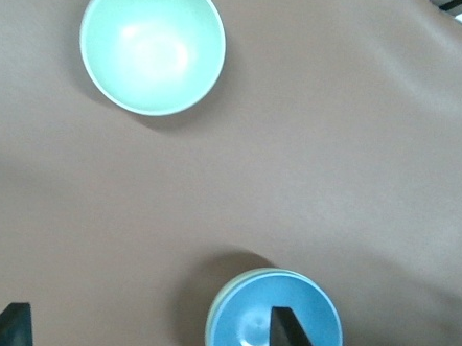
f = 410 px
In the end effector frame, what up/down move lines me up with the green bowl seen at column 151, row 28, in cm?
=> up: 19.0 cm
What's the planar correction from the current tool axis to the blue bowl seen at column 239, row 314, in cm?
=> right: 7.7 cm, down: 10.9 cm
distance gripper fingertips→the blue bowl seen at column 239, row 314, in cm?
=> around 29.1 cm
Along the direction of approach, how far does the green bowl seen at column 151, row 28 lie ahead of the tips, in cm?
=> around 27.1 cm
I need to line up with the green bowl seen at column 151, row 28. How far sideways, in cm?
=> left: 1.7 cm
